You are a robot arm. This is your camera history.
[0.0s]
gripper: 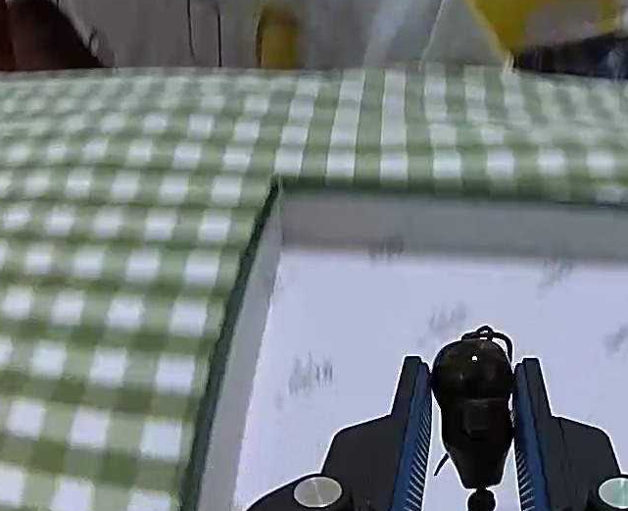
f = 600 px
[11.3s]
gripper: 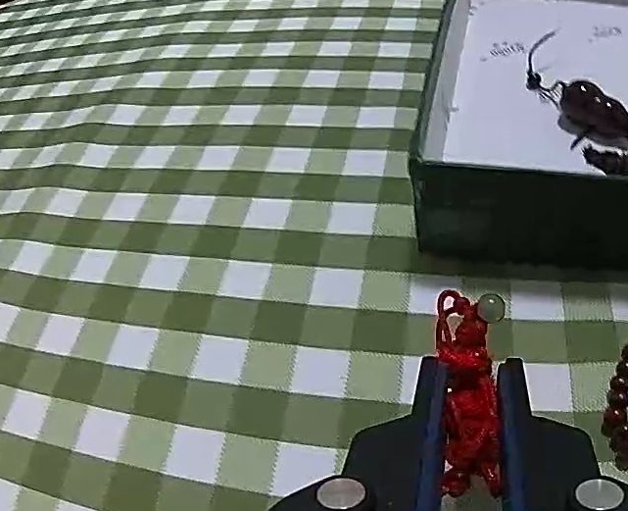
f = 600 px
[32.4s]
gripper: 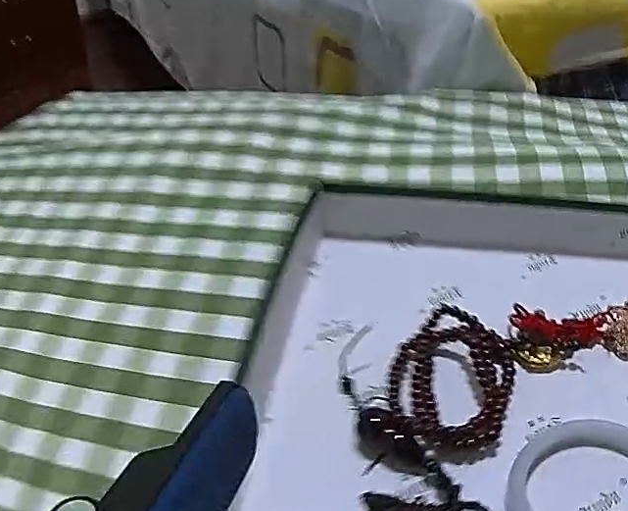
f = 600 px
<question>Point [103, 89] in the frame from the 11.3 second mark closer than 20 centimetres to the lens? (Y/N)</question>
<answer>N</answer>
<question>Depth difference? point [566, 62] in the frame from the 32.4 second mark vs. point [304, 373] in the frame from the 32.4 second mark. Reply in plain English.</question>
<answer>I'd say 25 centimetres.</answer>
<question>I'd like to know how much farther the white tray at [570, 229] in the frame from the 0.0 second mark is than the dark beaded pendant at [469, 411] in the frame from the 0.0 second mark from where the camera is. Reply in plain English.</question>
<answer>About 14 centimetres.</answer>
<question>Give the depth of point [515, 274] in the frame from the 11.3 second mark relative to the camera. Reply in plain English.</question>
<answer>17 centimetres.</answer>
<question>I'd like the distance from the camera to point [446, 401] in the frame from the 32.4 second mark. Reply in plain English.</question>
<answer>I'd say 25 centimetres.</answer>
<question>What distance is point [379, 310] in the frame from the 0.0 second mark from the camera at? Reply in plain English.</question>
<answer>It's 24 centimetres away.</answer>
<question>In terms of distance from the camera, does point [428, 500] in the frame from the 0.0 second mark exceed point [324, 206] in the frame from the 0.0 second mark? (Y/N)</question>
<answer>N</answer>
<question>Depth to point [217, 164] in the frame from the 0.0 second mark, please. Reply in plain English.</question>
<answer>Roughly 33 centimetres from the viewpoint.</answer>
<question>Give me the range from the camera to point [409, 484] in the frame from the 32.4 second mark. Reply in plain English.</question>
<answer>Estimated at 22 centimetres.</answer>
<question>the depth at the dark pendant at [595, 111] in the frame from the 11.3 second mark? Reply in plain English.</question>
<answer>The camera is 20 centimetres from the dark pendant at [595, 111] in the frame from the 11.3 second mark.</answer>
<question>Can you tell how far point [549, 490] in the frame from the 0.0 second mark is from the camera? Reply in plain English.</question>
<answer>8 centimetres.</answer>
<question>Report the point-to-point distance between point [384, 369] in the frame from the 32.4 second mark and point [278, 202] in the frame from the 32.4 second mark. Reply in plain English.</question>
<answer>Just about 15 centimetres.</answer>
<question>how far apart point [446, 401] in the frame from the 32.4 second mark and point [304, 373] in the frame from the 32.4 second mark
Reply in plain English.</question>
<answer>About 6 centimetres.</answer>
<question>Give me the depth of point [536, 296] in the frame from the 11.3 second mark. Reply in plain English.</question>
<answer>Depth: 16 centimetres.</answer>
